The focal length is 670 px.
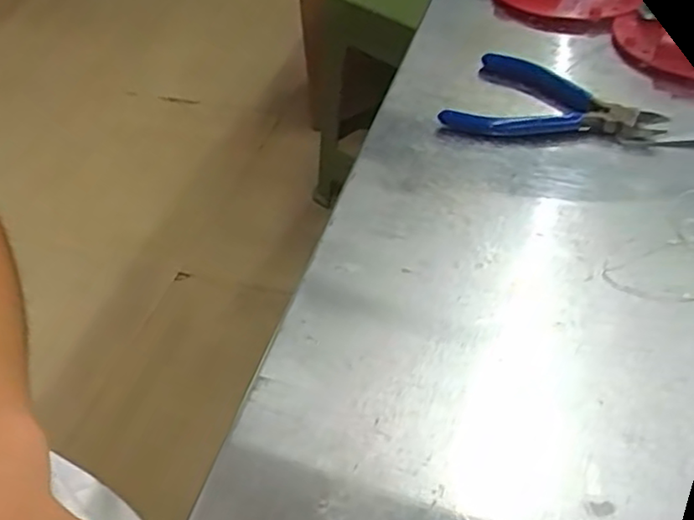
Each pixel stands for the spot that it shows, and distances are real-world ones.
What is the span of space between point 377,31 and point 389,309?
71.1 centimetres

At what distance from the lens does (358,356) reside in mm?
519

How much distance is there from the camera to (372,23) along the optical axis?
1061 mm

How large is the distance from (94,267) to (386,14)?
0.777m

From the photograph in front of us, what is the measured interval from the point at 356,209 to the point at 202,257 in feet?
3.189

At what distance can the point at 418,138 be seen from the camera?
1.319 ft

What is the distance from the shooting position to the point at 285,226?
1.344 metres

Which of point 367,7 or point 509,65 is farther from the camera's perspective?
point 367,7

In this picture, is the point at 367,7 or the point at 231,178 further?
the point at 231,178

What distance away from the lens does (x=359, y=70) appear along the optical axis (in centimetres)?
123.2

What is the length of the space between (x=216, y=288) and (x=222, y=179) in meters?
0.383

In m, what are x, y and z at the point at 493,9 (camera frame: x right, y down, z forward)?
(0.111, -0.190, 0.506)

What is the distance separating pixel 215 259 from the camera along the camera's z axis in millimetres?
1286

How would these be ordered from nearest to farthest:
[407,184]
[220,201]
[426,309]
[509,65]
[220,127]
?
[407,184] → [509,65] → [426,309] → [220,201] → [220,127]

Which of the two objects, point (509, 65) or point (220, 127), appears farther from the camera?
point (220, 127)

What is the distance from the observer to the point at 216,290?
49.37 inches

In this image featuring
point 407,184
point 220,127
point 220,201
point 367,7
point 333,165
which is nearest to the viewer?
point 407,184

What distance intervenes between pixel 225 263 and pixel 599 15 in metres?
0.914

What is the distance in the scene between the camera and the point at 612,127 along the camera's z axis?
387 mm

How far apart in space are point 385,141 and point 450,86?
0.072 meters

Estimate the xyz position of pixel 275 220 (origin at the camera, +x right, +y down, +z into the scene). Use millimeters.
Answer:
(-148, -82, 1375)

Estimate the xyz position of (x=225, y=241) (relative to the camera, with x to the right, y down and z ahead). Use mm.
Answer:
(-243, -36, 1339)

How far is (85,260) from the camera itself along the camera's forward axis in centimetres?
136.6
